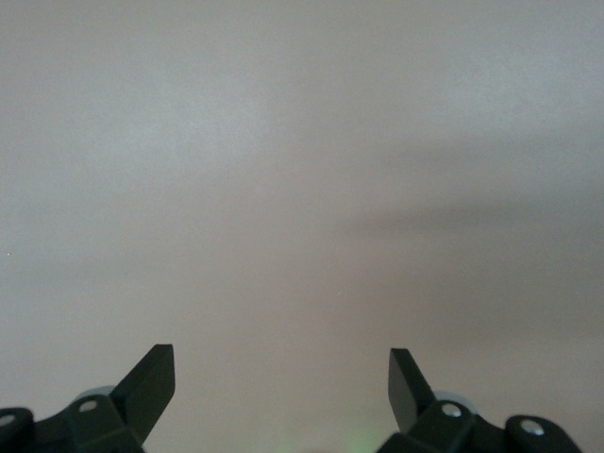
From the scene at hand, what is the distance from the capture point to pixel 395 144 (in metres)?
0.538

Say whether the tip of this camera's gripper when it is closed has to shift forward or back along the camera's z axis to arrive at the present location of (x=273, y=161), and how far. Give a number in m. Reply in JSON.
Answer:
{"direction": "forward", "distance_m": 0.386}

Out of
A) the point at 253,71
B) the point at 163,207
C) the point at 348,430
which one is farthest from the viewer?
the point at 348,430

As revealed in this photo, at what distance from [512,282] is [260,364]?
1.442 ft

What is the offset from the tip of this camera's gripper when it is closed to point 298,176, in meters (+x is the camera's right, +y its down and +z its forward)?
(0.001, -0.145, 0.390)

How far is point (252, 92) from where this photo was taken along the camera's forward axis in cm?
52.8

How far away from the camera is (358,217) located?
1.858 feet

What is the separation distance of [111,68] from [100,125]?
0.274 ft

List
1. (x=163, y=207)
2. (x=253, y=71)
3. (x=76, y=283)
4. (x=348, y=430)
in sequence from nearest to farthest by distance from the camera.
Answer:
(x=253, y=71), (x=163, y=207), (x=76, y=283), (x=348, y=430)

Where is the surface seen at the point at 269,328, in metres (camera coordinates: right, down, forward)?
(-0.060, 0.166, 0.617)

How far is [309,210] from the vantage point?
56.7 centimetres

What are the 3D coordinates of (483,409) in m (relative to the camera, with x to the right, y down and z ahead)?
(0.315, 0.315, 0.639)

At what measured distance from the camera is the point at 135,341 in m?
0.632

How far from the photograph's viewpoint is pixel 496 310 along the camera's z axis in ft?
1.950

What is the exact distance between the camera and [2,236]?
59.4 centimetres

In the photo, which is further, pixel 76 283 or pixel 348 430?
pixel 348 430

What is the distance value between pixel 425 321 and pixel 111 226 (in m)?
0.533

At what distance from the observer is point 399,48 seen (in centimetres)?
50.6

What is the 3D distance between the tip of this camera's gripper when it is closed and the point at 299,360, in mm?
492

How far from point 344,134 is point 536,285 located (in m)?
0.391

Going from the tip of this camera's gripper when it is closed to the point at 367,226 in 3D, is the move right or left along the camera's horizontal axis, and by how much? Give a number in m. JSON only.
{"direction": "right", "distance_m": 0.108}

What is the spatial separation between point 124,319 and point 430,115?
0.594m

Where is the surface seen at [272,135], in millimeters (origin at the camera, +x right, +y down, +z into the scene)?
(-48, -141, 541)

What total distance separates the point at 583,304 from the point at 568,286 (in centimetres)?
4.2

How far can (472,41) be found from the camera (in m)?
0.501

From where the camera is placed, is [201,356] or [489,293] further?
[201,356]

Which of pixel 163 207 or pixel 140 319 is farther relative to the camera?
pixel 140 319
